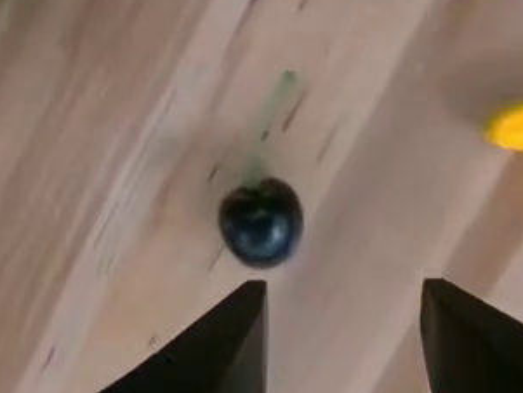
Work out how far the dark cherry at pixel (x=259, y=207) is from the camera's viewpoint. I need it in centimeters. That's 15.2 centimeters.
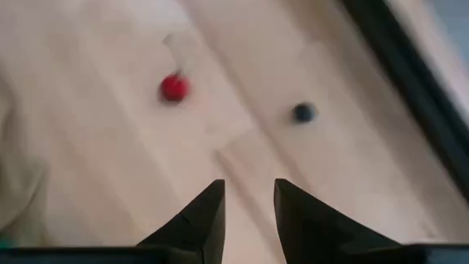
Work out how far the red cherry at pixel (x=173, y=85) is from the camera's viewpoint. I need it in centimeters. That's 21.0 centimeters.
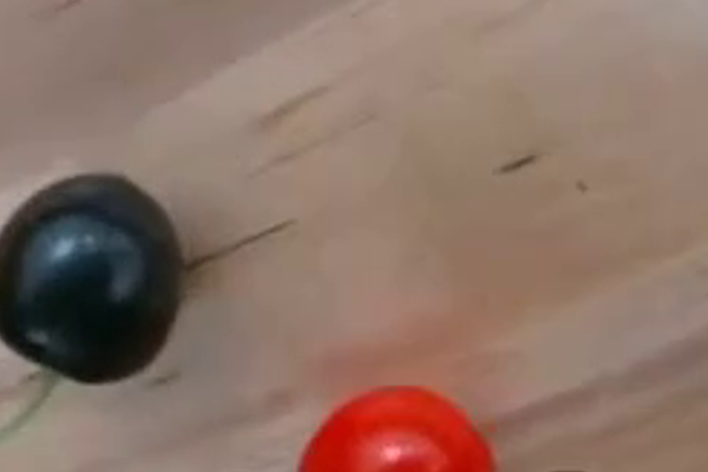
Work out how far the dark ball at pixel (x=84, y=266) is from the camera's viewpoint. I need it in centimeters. That's 10.8 centimeters.
